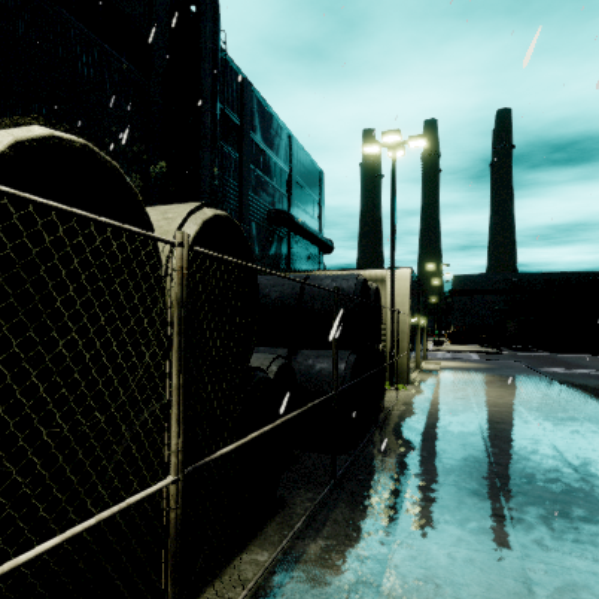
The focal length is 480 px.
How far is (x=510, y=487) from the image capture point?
748 cm

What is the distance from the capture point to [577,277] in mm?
74889

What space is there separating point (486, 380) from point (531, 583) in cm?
1919

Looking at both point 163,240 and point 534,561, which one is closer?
point 163,240

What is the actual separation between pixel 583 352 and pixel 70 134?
209 ft

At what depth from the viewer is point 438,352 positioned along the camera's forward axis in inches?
2095

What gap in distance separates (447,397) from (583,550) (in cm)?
1166

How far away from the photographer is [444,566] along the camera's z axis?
4.87 meters

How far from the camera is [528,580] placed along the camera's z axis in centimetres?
474

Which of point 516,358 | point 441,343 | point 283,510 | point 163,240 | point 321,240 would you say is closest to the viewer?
point 163,240

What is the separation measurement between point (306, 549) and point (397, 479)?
3.19 meters

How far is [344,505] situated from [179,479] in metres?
4.23

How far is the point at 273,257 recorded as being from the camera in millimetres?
28958

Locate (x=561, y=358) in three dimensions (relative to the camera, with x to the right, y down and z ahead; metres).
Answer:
(23.86, 5.56, 47.79)

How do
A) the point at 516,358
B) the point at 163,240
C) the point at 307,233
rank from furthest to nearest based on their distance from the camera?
the point at 516,358, the point at 307,233, the point at 163,240

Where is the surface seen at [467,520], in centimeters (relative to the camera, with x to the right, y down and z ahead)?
(200, 271, 609)

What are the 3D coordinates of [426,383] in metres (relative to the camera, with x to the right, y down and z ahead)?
(5.70, 3.91, 22.84)

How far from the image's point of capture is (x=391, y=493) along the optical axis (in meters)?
7.41

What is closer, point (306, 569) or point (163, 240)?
point (163, 240)

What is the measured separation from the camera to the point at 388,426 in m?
12.2

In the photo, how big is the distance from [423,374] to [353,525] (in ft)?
69.6

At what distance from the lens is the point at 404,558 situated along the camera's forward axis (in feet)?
16.4

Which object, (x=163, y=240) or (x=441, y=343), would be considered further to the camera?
(x=441, y=343)
